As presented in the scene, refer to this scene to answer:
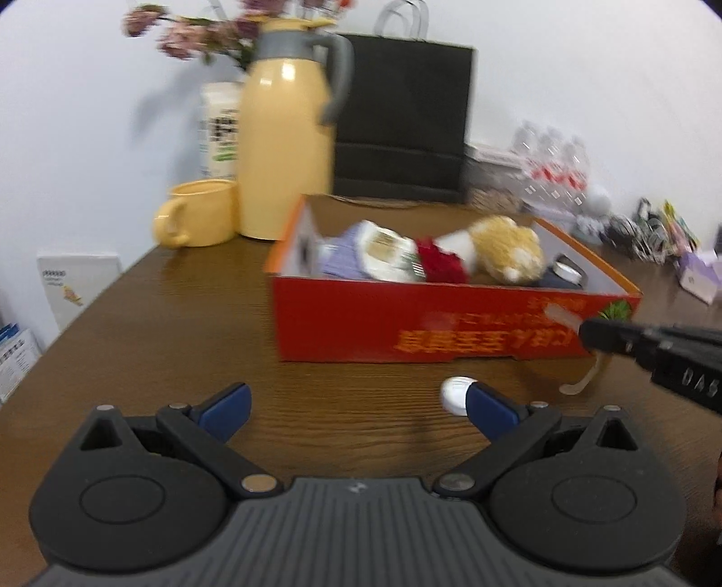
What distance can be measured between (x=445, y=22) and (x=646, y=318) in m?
0.638

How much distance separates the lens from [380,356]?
24.5cm

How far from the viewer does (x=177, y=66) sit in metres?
0.520

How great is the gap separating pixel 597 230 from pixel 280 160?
71.1cm

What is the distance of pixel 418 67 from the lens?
17.87 inches

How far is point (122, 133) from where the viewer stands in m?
0.584

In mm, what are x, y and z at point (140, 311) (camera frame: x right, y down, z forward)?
(-218, 10, 285)

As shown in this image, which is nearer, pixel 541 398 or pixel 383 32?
pixel 541 398

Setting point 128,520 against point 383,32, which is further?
point 383,32

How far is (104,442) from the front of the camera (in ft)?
0.228

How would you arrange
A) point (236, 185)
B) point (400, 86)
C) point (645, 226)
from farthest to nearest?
point (645, 226) > point (400, 86) > point (236, 185)

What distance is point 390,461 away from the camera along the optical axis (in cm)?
17.7

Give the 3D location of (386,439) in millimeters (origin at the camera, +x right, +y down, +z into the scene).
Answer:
(16, 83, 192)

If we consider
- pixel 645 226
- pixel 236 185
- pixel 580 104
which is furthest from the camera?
pixel 645 226

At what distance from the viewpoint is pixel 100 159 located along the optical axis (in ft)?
1.999

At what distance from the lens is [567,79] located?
1.688 feet

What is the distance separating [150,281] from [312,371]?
0.243 m

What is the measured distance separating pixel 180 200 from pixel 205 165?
148 millimetres

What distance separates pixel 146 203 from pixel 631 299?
3.005 ft

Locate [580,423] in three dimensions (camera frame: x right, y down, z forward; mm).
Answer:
(66, 36, 80)

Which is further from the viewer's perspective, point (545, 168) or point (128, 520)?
point (545, 168)

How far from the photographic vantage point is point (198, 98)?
0.563 m

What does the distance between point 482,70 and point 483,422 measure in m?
0.689
